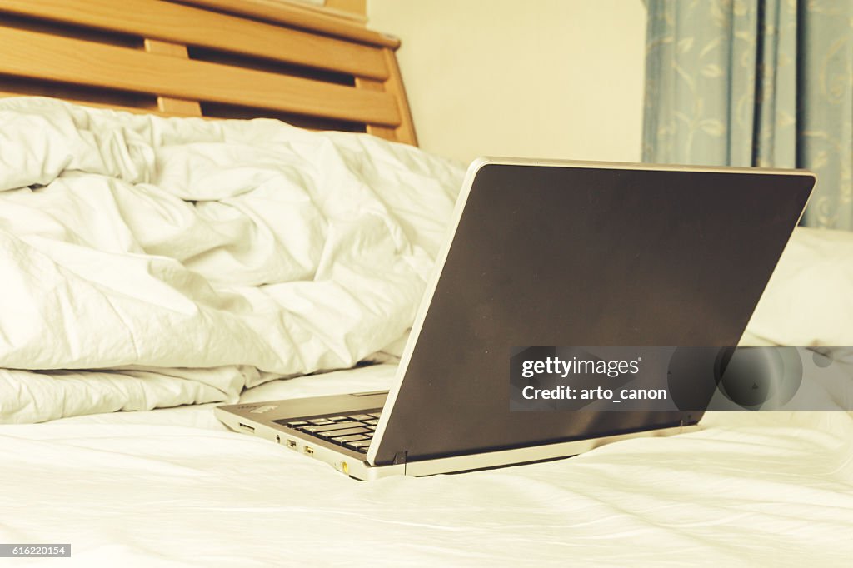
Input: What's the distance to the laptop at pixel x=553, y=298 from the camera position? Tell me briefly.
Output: About 0.873 m.
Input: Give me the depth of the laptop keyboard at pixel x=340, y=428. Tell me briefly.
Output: 0.988 m or so.
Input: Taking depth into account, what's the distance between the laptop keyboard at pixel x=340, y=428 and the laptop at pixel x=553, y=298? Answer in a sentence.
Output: I'd say 0.221 m.
